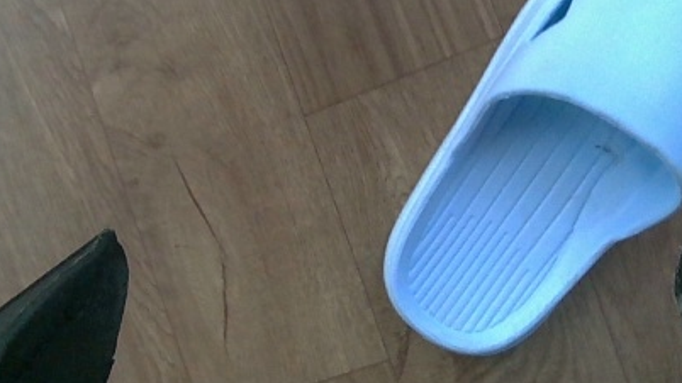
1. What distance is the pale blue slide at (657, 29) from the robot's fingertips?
20.8 centimetres
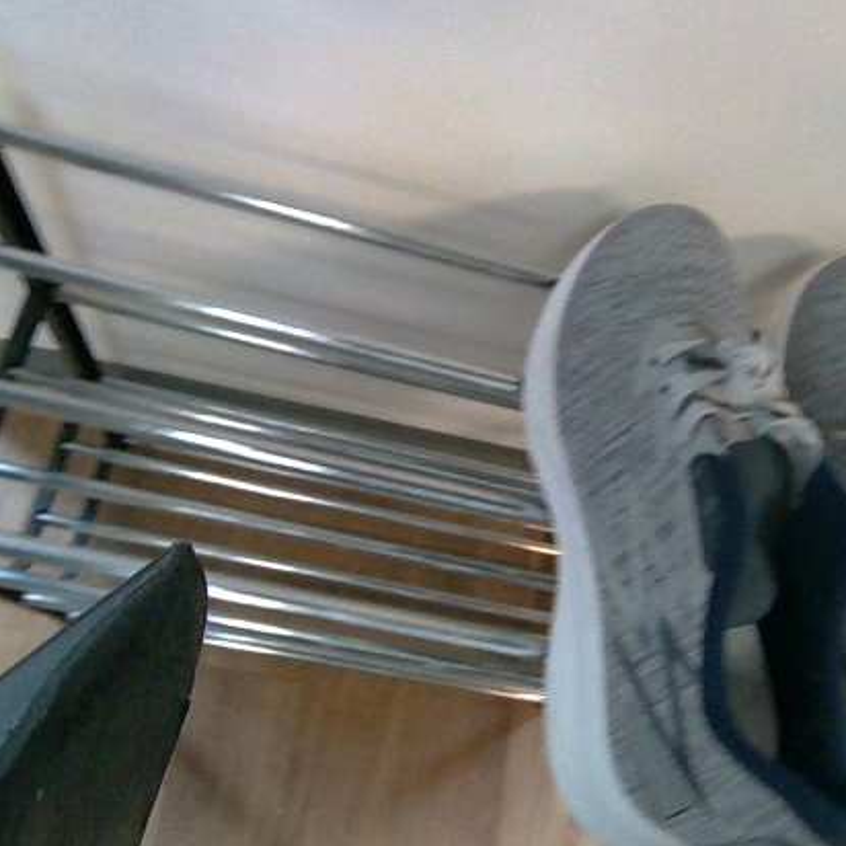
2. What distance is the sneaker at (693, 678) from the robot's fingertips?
17.7 centimetres
